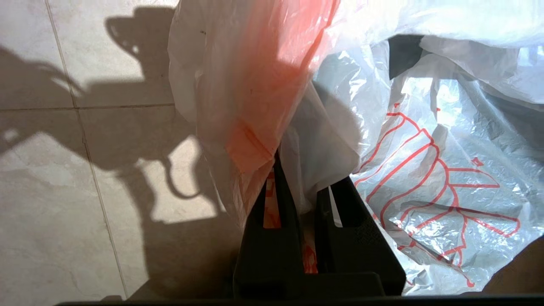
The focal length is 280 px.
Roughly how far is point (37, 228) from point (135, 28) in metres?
0.313

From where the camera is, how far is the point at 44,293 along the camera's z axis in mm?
433

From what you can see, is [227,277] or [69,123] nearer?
[69,123]

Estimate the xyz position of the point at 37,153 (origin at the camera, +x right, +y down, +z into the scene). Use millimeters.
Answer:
(-300, -4, 354)

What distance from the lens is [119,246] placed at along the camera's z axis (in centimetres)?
43.6

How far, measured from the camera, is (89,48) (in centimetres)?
32.4

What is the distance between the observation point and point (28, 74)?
0.319 metres

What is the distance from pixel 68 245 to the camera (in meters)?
0.414

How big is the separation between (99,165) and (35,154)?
73 millimetres

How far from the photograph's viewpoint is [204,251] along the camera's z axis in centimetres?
48.3

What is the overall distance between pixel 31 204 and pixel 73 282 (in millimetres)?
148

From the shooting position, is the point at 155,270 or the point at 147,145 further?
the point at 155,270

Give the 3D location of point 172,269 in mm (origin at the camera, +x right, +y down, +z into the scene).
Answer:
(-171, 195, 479)

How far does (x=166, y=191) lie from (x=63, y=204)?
0.452ft

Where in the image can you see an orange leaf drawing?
(425,169)

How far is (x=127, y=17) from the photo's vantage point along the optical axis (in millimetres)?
322

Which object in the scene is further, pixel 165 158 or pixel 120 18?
pixel 165 158

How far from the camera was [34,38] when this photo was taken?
308 mm
